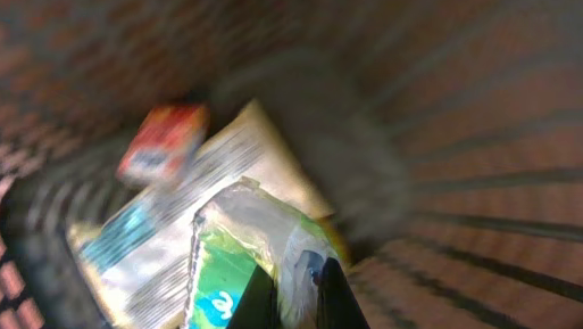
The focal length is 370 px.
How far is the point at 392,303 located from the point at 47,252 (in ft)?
1.017

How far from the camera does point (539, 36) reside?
18.9cm

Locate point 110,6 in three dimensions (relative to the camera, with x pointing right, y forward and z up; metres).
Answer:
(-0.103, 0.209, 0.090)

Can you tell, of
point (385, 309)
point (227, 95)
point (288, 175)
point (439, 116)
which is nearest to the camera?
point (385, 309)

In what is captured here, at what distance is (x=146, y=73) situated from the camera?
295mm

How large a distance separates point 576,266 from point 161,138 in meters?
0.305

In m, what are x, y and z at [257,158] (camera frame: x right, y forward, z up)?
(-0.031, 0.341, 0.005)

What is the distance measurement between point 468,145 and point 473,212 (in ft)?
0.175

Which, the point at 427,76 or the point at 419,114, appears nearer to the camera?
the point at 427,76

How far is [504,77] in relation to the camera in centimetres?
22.0

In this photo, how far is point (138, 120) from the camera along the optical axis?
361mm

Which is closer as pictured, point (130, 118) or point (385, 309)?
point (385, 309)

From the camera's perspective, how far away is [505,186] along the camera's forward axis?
9.92 inches

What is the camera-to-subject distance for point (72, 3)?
0.192 meters

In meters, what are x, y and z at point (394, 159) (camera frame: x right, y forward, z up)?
(0.108, 0.382, 0.005)

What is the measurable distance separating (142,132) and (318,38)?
19.4 centimetres

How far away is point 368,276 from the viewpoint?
329mm

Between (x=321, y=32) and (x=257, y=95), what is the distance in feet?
0.296

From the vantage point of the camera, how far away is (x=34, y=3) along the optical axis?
0.591 feet

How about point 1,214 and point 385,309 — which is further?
point 1,214

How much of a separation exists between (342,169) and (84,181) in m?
0.252

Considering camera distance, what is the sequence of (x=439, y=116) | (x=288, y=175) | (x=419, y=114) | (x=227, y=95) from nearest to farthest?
(x=439, y=116) < (x=419, y=114) < (x=288, y=175) < (x=227, y=95)

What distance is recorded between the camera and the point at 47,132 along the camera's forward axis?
0.296 metres
